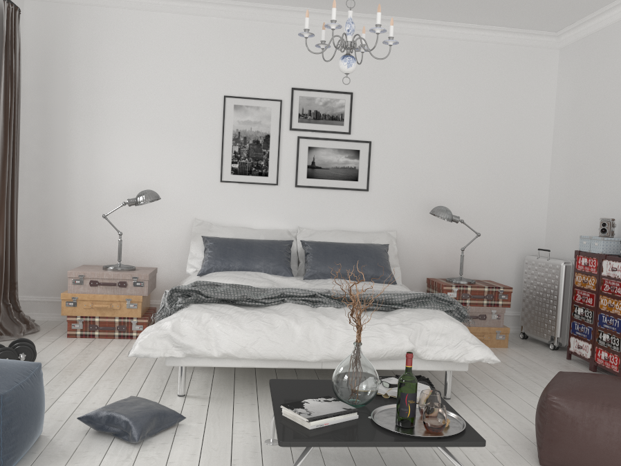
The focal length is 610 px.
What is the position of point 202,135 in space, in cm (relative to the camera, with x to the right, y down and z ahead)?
(-102, -92, 580)

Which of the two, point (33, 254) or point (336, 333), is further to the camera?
point (33, 254)

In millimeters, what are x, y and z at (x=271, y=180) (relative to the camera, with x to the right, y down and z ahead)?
(-373, -499, 5885)

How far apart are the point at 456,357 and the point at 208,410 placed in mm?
1493

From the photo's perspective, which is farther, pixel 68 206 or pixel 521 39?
pixel 521 39

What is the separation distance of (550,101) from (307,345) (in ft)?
13.3

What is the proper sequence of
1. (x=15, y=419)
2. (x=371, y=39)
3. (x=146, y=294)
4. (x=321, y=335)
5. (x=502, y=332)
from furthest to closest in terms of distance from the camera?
(x=371, y=39) > (x=502, y=332) > (x=146, y=294) > (x=321, y=335) > (x=15, y=419)

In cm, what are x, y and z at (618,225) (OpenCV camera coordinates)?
(255, -7, 502)

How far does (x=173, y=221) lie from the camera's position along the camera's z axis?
19.1 feet

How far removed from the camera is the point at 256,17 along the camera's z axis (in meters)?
5.78

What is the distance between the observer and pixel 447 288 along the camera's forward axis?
213 inches

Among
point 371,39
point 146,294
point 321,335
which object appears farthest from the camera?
point 371,39

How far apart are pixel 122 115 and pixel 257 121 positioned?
4.08 feet

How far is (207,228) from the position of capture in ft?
18.6

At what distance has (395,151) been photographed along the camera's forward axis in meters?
6.01

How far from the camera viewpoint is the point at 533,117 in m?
6.15

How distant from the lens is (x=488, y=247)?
6.17 m

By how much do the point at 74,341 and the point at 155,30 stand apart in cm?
287

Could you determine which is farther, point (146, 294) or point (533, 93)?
point (533, 93)

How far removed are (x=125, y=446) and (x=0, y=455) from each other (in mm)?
577

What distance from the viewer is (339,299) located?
417 centimetres

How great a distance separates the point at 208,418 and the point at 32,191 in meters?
3.33

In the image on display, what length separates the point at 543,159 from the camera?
618 cm
